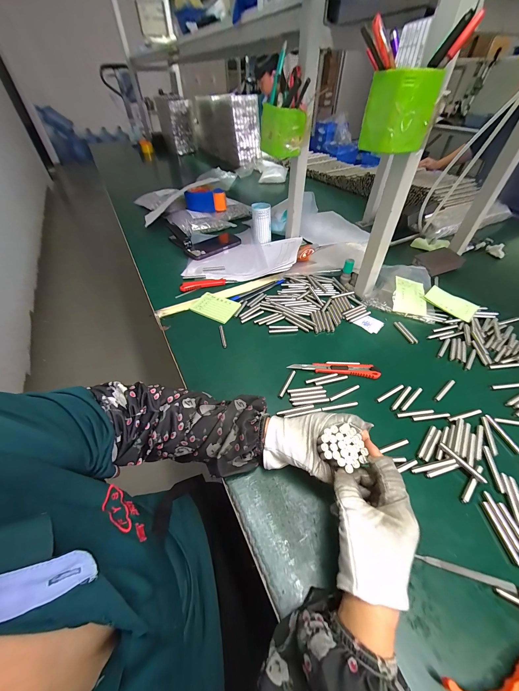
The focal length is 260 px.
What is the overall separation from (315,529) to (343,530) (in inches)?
3.27

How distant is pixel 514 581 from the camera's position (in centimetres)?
26.1

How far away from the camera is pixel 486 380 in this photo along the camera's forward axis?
437mm

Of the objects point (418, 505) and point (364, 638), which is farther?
point (418, 505)

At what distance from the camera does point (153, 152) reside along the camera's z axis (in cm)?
206.0

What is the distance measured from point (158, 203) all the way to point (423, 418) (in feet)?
3.740

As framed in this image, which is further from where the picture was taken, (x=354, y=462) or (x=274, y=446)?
(x=274, y=446)

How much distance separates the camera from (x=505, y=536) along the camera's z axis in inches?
11.22

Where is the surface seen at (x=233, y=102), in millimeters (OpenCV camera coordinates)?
(-146, -1392, 1460)

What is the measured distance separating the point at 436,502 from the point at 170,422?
0.337 metres

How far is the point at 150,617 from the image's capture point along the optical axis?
21.8 cm

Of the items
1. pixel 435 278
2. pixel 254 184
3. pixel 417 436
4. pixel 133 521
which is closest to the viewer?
pixel 133 521

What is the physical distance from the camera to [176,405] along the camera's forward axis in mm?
319

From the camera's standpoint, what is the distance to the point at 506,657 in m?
0.230

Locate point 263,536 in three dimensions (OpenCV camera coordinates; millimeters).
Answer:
(4, 215, 288)

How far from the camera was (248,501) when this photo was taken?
312mm

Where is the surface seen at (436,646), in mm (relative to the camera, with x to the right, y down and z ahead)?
(161, 274, 233)

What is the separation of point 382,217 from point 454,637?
57.7 centimetres

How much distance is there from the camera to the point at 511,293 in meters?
0.616

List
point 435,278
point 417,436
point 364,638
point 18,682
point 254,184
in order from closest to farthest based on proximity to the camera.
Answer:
point 18,682, point 364,638, point 417,436, point 435,278, point 254,184

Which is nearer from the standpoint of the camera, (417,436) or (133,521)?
(133,521)

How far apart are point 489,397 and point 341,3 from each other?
2.545 feet

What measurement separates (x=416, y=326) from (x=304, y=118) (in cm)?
50.8
